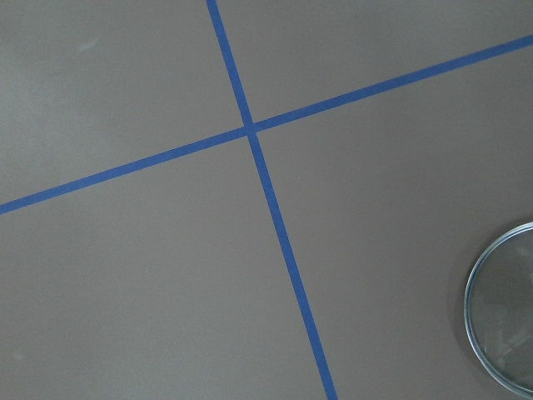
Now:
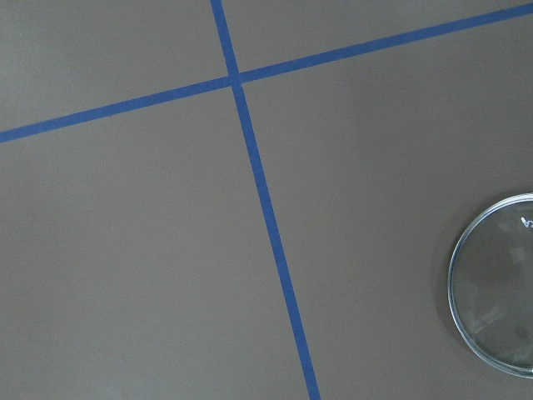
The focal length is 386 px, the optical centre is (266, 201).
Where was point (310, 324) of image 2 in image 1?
[332, 355]
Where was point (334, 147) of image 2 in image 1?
[345, 185]
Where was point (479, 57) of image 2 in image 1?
[481, 90]
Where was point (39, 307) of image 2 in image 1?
[85, 345]
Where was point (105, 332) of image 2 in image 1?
[144, 367]
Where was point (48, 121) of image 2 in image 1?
[87, 177]
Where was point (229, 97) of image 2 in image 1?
[245, 146]
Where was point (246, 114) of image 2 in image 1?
[261, 160]
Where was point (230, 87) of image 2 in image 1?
[246, 137]
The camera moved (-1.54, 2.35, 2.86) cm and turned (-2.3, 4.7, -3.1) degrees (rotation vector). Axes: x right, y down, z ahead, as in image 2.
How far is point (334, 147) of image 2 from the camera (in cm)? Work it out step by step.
Same point in image 1: (345, 185)
Lens distortion: small
With the camera's turn undone = (345, 185) rotated by (2.3, -4.7, 3.1) degrees = (314, 173)
Shift in y = 173 - 147 = 26 px
Pixels from centre = 173 - 201 = -28 px
Depth = (focal length * move down - pixels from centre * move ahead) / shift = (386 * 2.35 - (-28) * 2.86) / 26 = (907.1 - (-80.08)) / 26 = 987.18 / 26 = 38.0 cm
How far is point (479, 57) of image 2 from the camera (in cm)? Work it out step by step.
Same point in image 1: (481, 90)
Lens distortion: small
With the camera's turn undone = (481, 90) rotated by (2.3, -4.7, 3.1) degrees = (449, 89)
Shift in y = 89 - 57 = 32 px
Pixels from centre = 89 - 201 = -112 px
Depth = (focal length * move down - pixels from centre * move ahead) / shift = (386 * 2.35 - (-112) * 2.86) / 32 = (907.1 - (-320.32)) / 32 = 1227.42 / 32 = 38.4 cm
